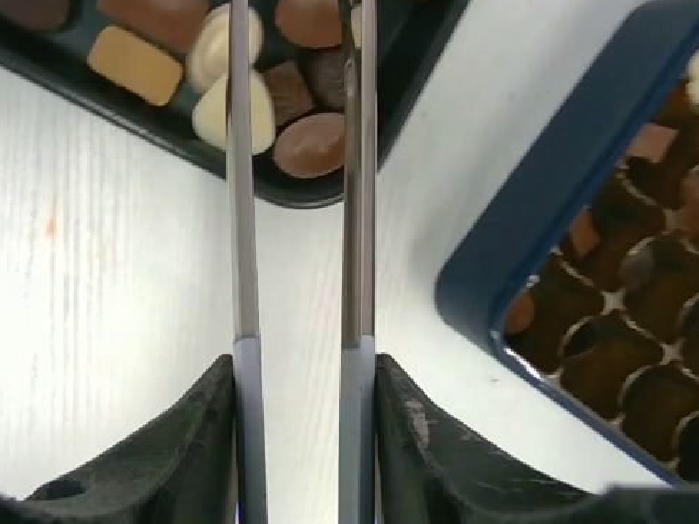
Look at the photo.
Q: How far does the hand have to reach forward to get level with the gold gridded insert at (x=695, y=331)? No need to be exact.
A: Along where the gripper points, the separation between its tips and the gold gridded insert is 9 cm.
Q: Identify whether the gold gridded insert is left or right of the gripper in the image.
A: With the gripper as reference, the gold gridded insert sits to the right.
Q: Is the dark blue box at (x=569, y=166) less than 22 cm from the gripper's fingertips?
A: yep
